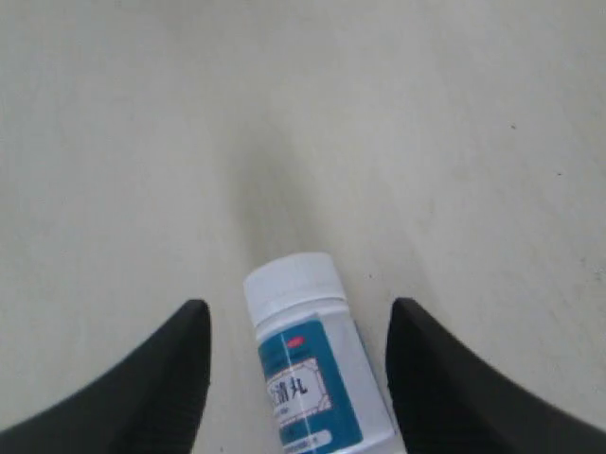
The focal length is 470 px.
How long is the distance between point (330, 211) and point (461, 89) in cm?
8.9

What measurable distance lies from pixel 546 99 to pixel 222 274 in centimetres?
16.9

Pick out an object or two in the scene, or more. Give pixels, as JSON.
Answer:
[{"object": "bottle", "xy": [311, 364]}]

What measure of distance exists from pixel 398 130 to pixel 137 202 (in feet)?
0.432

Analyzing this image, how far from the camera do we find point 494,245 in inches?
7.55

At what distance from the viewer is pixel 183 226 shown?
0.220m

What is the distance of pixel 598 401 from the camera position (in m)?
0.162

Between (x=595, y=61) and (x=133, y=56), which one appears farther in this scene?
(x=133, y=56)

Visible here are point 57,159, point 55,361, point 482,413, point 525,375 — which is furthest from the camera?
point 57,159

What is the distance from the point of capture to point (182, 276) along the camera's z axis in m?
0.209

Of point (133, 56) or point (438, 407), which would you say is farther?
point (133, 56)

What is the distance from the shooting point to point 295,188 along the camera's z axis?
219 mm

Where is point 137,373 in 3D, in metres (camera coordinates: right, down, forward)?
(-0.028, 0.028, 0.080)

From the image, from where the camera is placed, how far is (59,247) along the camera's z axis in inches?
8.93

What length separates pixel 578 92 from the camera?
0.713 feet

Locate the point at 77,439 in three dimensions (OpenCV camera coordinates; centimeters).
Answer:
(-2.9, 3.0, 6.1)

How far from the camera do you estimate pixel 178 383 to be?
0.089 meters

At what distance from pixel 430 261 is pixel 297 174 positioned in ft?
0.239
